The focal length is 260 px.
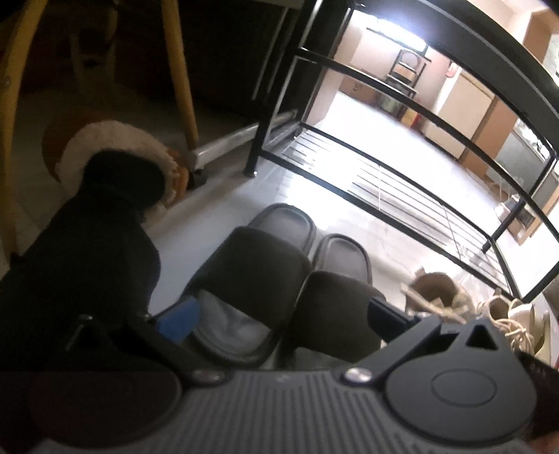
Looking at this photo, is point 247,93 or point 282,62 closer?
point 282,62

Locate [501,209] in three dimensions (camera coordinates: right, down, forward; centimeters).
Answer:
(141.4, -16.8, 120.6)

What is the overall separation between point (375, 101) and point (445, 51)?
2252 mm

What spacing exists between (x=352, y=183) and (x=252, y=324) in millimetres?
489

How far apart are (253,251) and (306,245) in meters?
0.121

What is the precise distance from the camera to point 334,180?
0.593 meters

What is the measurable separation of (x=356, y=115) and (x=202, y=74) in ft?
4.062

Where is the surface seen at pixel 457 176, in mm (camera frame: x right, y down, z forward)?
(1258, -420, 1508)

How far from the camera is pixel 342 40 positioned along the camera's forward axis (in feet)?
1.771

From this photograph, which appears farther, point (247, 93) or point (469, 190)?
point (469, 190)

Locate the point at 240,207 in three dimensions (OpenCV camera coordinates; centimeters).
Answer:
(-6.6, -4.3, 40.5)

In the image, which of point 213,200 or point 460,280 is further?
point 460,280

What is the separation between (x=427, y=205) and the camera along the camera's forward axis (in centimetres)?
72.2

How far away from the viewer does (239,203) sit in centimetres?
41.4

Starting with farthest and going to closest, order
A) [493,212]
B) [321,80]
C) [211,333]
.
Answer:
[493,212], [321,80], [211,333]

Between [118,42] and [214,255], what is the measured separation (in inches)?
21.82

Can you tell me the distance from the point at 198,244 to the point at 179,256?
3.4cm

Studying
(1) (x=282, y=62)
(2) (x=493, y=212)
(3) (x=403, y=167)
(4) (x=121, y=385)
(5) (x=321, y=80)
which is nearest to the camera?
(4) (x=121, y=385)

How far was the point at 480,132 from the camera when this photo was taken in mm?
1827

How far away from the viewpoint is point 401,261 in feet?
1.492

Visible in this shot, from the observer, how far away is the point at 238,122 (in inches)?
23.52

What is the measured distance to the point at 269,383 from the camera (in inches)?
2.13

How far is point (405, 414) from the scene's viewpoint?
0.131ft
